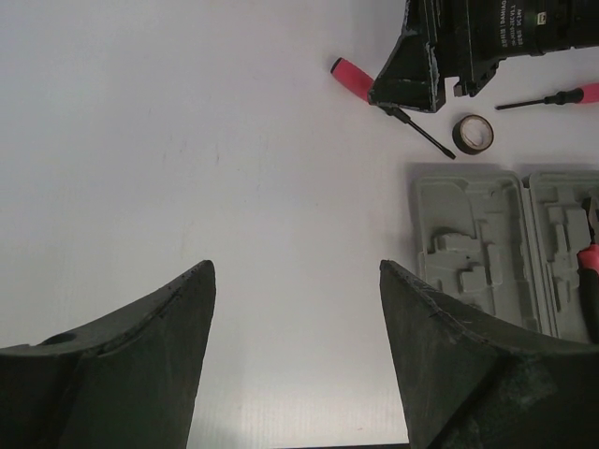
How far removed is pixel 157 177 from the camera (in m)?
0.338

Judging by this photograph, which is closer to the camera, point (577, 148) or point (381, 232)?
point (381, 232)

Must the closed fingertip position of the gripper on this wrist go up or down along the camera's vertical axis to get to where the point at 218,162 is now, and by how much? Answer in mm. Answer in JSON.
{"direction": "up", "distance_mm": 79}

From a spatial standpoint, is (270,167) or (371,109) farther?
(371,109)

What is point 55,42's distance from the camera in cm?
34.2

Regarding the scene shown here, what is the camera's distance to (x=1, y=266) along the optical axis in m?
0.306

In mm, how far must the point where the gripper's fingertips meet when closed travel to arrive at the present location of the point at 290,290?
199

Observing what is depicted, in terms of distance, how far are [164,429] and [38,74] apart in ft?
1.223

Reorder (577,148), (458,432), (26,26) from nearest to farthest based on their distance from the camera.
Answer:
(458,432)
(26,26)
(577,148)

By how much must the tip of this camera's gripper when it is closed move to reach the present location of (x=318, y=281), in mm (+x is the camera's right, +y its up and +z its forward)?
(18, -35, 200)

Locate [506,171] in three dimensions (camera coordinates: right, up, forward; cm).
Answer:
(21.4, 5.6, 37.7)

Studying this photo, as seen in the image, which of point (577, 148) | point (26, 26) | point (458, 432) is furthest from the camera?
point (577, 148)

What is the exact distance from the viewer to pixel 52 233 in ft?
1.037

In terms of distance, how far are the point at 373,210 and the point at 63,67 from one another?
1.076 feet

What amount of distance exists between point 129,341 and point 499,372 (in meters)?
0.071

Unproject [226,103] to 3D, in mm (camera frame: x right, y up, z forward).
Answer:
(-76, 121, 360)

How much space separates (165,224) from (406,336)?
0.896 ft

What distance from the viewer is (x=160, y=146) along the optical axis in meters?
0.343

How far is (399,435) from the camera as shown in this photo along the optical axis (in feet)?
1.115

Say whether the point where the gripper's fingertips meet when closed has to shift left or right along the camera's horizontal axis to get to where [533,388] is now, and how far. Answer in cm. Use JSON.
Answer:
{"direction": "right", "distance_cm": 3.6}

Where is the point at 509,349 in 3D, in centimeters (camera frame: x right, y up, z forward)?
(3.5, -2.1, 6.1)

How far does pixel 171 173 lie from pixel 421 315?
0.972 feet

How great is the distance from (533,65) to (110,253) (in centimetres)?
50.8

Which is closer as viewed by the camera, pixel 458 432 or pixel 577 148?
pixel 458 432

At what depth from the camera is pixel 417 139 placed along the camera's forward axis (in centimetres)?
39.0

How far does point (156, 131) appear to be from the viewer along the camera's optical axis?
0.345 meters

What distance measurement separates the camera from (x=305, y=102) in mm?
375
